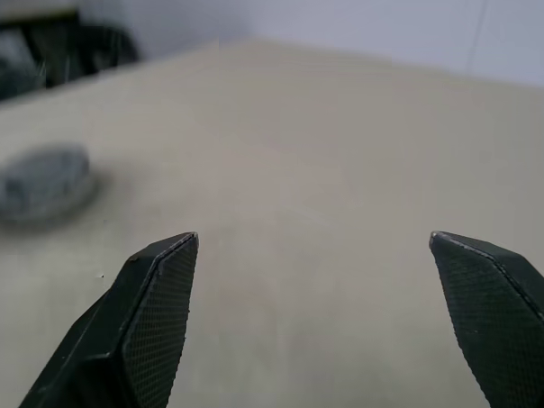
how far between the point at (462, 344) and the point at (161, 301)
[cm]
7 centimeters
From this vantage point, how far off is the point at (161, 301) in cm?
7 centimeters
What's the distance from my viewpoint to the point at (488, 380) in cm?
7 centimeters
